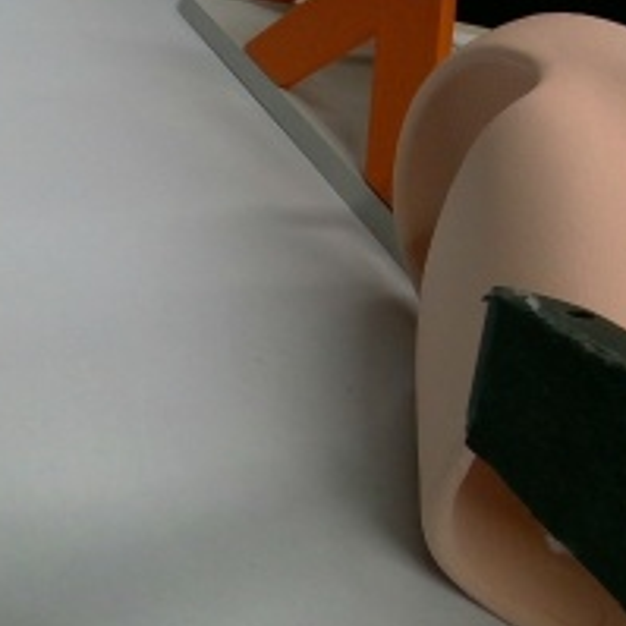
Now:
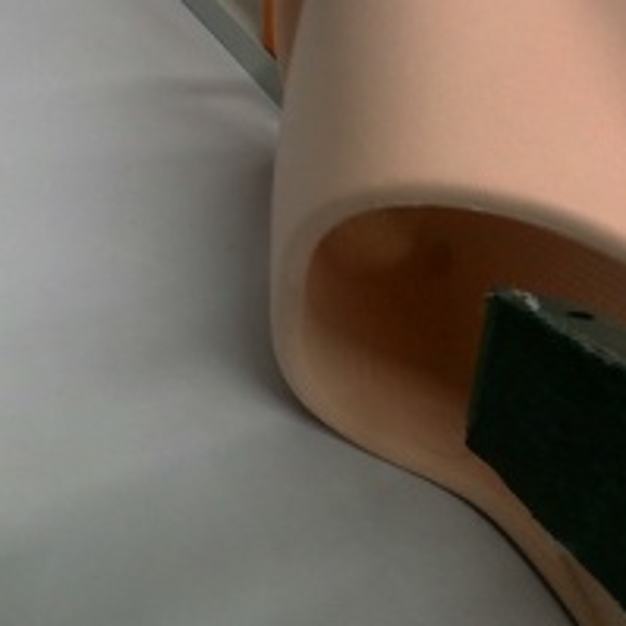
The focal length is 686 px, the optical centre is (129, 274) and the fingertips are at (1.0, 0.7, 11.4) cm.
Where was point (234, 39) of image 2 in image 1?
[332, 168]
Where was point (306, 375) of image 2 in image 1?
[451, 549]
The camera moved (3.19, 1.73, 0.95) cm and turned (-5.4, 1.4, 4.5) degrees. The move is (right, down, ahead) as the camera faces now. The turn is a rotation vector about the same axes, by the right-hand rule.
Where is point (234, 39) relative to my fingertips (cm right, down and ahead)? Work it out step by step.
In image 1: (332, 168)
Lens distortion: small
Without the rotation = (332, 168) rotated by (5.4, -1.4, -4.5) degrees = (306, 86)
Disparity in x = 306 - 234 = 72 px
Pixels from centre = 306 - 129 = 177 px
Depth = (focal length * move right - pixels from centre * move ahead) / disparity = (686 * 3.19 - 177 * 0.95) / 72 = (2188.34 - 168.15) / 72 = 2020.19 / 72 = 28.1 cm
Right of the camera = (x - centre x) * depth / focal length = (234 - 129) * 28.1 / 686 = 4.3 cm
Down from the camera = (y - centre y) * depth / focal length = (39 - 274) * 28.1 / 686 = -9.6 cm
From the fingertips = (right, down, depth) - fingertips = (4.3, -9.6, 28.1) - (1.0, 0.7, 11.4) = (3.3, -10.3, 16.7) cm
Between the fingers? no
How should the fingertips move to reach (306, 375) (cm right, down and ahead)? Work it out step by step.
In image 1: (451, 549)
Lens distortion: small
Without the rotation = (451, 549) rotated by (5.4, -1.4, -4.5) degrees = (439, 450)
Disparity in x = 439 - 306 = 133 px
Pixels from centre = 439 - 129 = 310 px
Depth = (focal length * move right - pixels from centre * move ahead) / disparity = (686 * 3.19 - 310 * 0.95) / 133 = (2188.34 - 294.5) / 133 = 1893.84 / 133 = 14.2 cm
Right of the camera = (x - centre x) * depth / focal length = (306 - 129) * 14.2 / 686 = 3.7 cm
Down from the camera = (y - centre y) * depth / focal length = (375 - 274) * 14.2 / 686 = 2.1 cm
From the fingertips = (right, down, depth) - fingertips = (3.7, 2.1, 14.2) - (1.0, 0.7, 11.4) = (2.7, 1.4, 2.8) cm
Between the fingers? no
